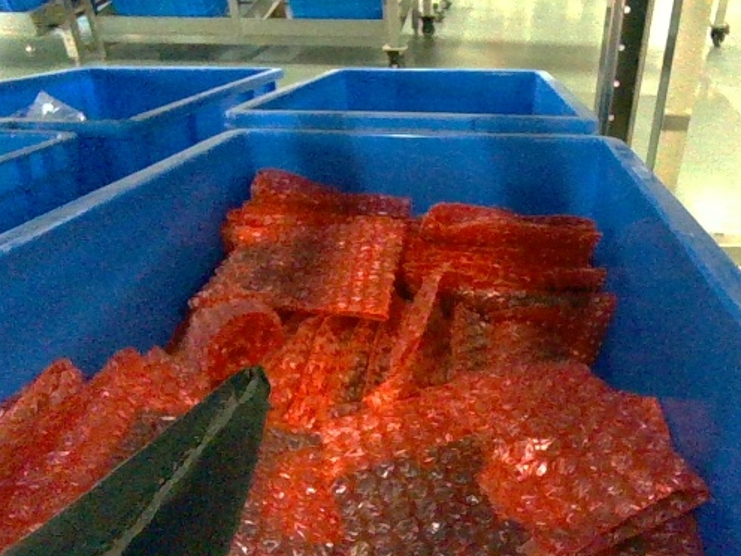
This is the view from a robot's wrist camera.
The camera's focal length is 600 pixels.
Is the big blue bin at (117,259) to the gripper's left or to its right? Left!
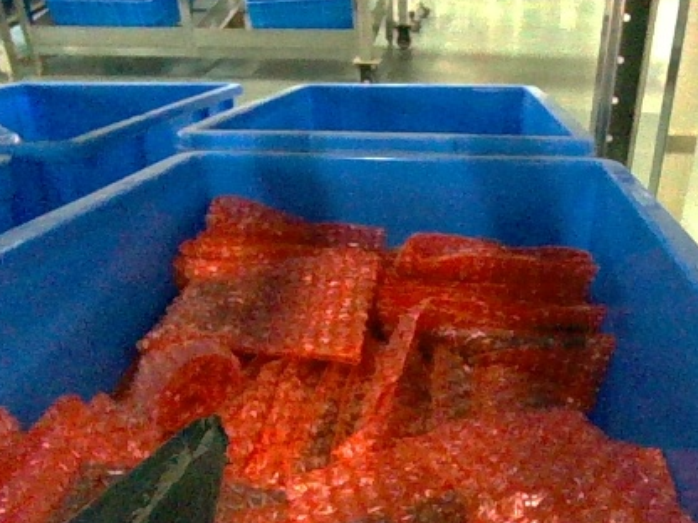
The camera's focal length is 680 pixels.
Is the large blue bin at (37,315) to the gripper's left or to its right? Left!
